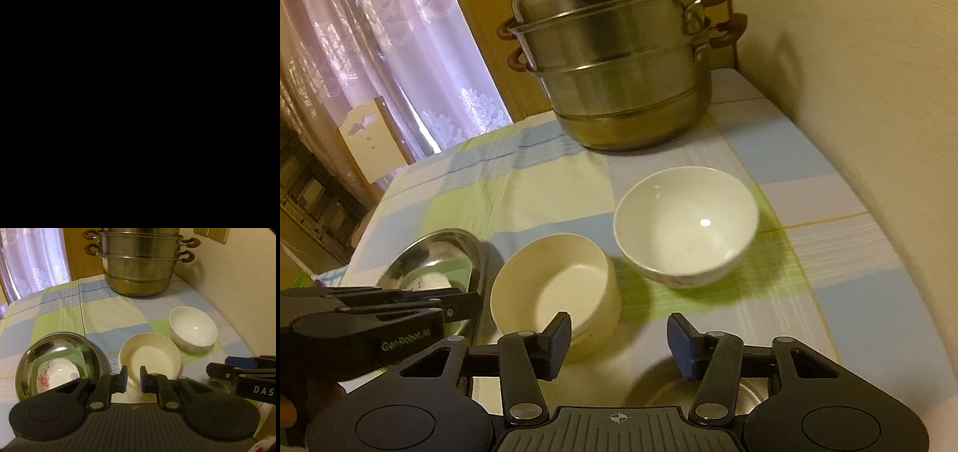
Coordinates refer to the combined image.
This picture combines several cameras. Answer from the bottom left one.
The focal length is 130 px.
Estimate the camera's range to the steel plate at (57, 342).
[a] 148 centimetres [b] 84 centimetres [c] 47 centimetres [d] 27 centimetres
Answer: d
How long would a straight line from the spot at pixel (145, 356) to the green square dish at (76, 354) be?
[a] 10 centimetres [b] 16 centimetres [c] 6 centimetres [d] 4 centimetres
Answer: b
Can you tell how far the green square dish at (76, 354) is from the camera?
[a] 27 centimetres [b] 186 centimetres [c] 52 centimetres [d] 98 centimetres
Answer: a
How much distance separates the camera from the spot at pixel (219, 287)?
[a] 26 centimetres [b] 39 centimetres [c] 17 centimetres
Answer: b
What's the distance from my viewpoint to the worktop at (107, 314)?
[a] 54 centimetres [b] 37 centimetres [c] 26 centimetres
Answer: b
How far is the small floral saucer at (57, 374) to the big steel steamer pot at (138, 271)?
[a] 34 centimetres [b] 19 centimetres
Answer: a
